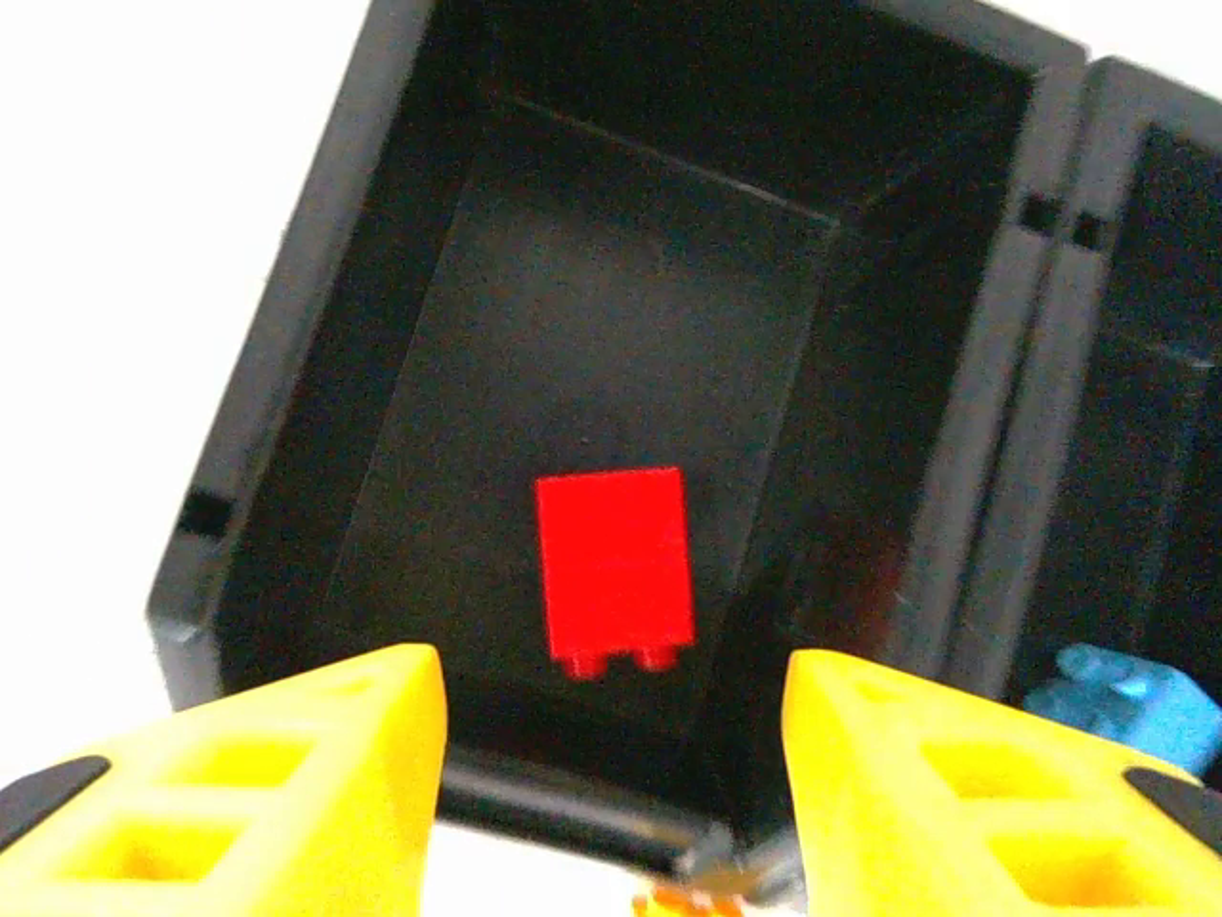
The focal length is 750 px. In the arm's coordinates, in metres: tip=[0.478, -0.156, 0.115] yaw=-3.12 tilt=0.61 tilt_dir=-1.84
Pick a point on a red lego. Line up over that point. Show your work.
Red lego: at (611, 568)
Where the gripper would land: (557, 615)
Gap right in the image ≈ 0.011 m
Gap up in the image ≈ 0.010 m
Image right, in the arm's axes = (cos(yaw), sin(yaw)) = (cos(-3.12), sin(-3.12)) = (-1.000, -0.022)
Image up, in the arm's axes = (-sin(yaw), cos(yaw)) = (0.022, -1.000)
Move = gap right · image right + gap up · image up = 0.011 · (-1.000, -0.022) + 0.010 · (0.022, -1.000) = (-0.011, -0.010) m
New position = tip + move = (0.478, -0.156) + (-0.011, -0.010) = (0.467, -0.166) m
Length of the move = √((-0.011)² + (-0.010)²) = 0.015 m
Already lined up (within 0.02 m)? 0.015 < 0.02, so yes
